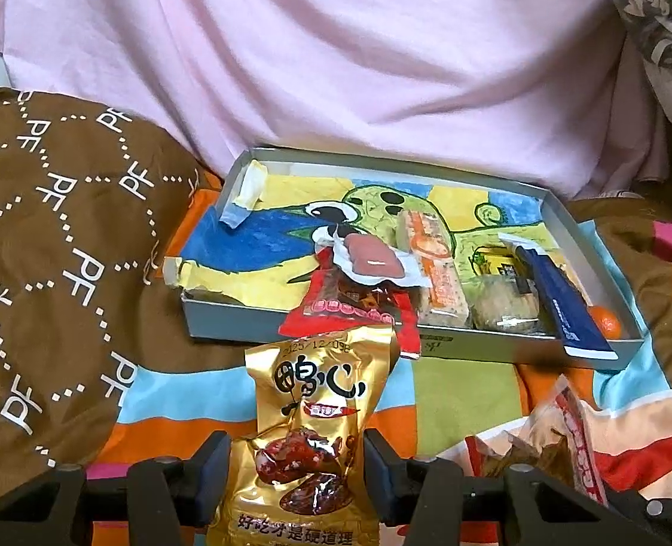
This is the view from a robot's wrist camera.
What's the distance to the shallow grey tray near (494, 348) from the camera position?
Depth: 11.5 in.
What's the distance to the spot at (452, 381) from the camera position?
Depth: 11.4 in.
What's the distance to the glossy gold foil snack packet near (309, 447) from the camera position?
Depth: 5.8 in.
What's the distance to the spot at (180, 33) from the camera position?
Depth: 16.0 in.
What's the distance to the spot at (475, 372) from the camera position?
Depth: 11.7 in.
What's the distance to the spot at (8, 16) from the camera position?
Depth: 13.4 in.
